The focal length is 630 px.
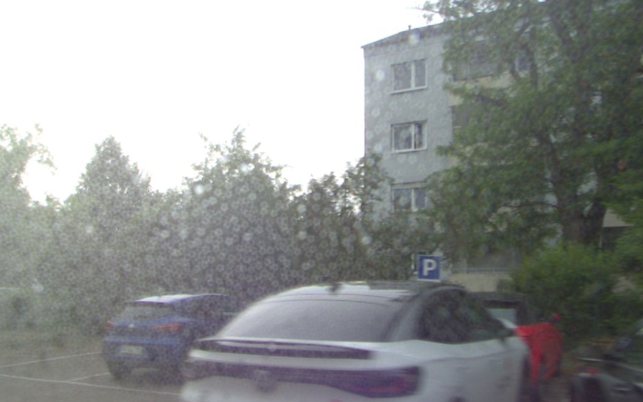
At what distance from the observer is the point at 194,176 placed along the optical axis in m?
27.3

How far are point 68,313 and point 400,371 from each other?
52.7 feet

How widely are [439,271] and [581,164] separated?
515 centimetres

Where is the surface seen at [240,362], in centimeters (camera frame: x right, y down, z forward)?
(-51, 96, 380)

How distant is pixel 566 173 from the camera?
18.2 m

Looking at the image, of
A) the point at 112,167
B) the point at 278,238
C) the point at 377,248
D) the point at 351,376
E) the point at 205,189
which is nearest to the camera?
the point at 351,376

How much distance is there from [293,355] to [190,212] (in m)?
24.9

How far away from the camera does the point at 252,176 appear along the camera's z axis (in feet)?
82.2

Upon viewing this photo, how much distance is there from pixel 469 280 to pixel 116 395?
21659mm

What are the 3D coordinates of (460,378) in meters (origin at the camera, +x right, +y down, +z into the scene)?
(0.92, 1.14, 4.20)

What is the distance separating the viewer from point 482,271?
29719mm

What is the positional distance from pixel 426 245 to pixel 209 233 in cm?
1093

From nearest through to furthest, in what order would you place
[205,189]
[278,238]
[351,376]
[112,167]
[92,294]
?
[351,376]
[92,294]
[205,189]
[278,238]
[112,167]

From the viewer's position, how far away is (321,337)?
3.89 metres

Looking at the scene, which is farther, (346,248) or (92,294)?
(92,294)

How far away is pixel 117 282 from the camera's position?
1822 cm

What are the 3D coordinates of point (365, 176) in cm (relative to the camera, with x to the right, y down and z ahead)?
(91, -48, 1389)

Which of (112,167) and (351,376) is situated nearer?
(351,376)

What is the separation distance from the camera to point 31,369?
11.4m

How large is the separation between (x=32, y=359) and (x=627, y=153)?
1458 centimetres

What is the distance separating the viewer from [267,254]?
2579cm

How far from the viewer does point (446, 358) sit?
4.16 meters

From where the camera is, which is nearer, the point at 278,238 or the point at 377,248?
the point at 377,248
